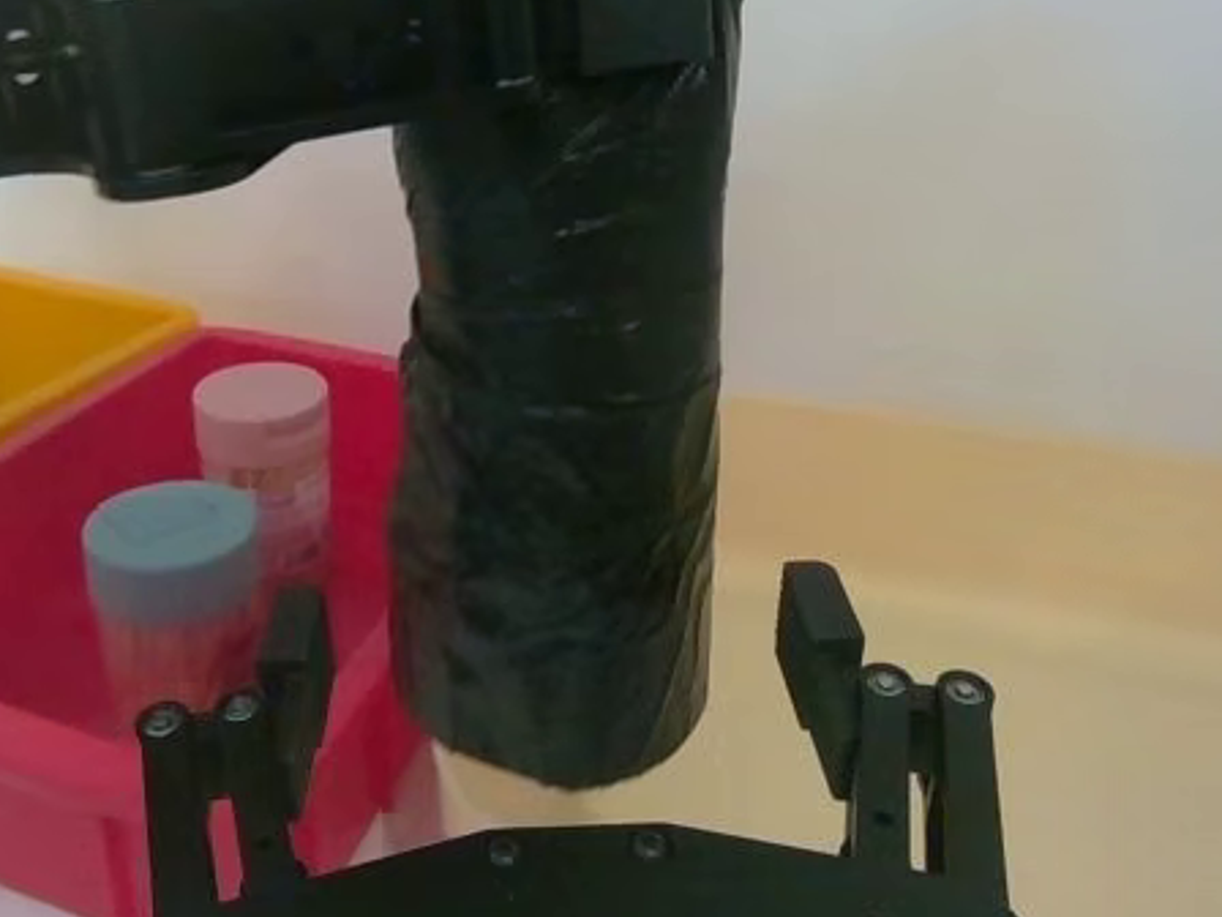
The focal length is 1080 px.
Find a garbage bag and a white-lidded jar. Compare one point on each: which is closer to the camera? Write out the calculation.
Garbage bag: at (557, 478), depth: about 17.1 cm
White-lidded jar: at (260, 416), depth: about 38.2 cm
Comparison: 17.1 < 38.2
Closer: garbage bag
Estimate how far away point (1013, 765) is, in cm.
35.9
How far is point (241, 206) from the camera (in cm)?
53.6
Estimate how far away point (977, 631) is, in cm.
41.7
